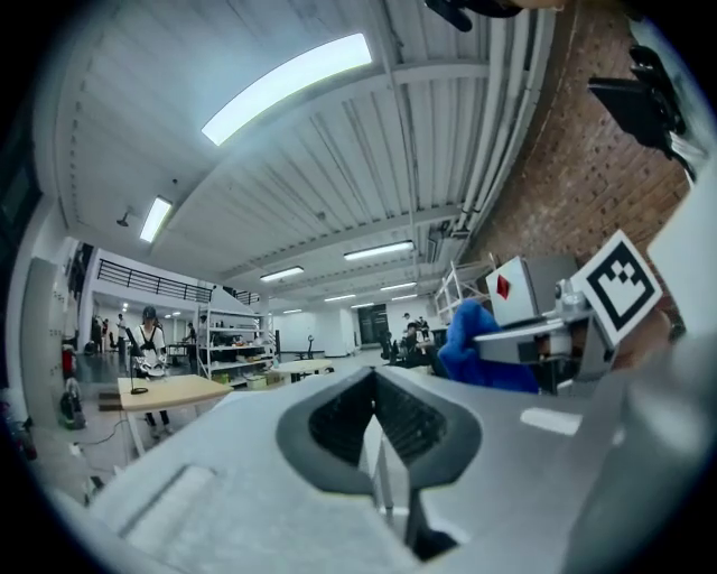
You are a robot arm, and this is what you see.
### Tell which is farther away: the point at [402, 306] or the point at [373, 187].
the point at [402, 306]

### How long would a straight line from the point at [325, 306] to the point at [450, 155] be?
498 centimeters

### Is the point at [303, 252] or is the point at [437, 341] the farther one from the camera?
the point at [303, 252]

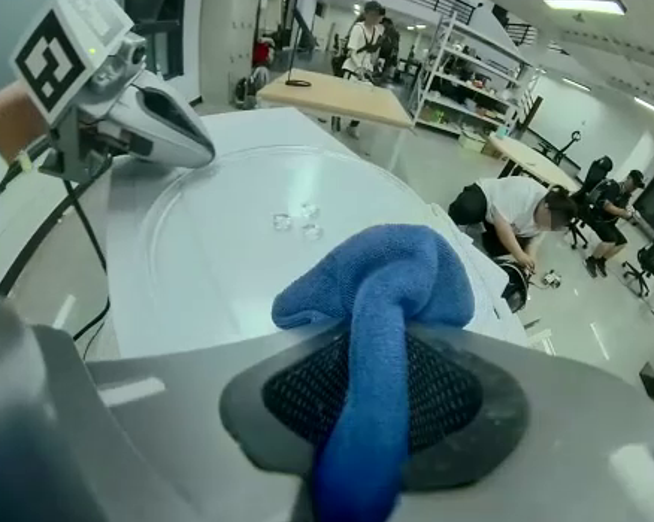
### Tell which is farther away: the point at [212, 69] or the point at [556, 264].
the point at [212, 69]

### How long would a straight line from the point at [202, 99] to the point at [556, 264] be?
473 centimeters

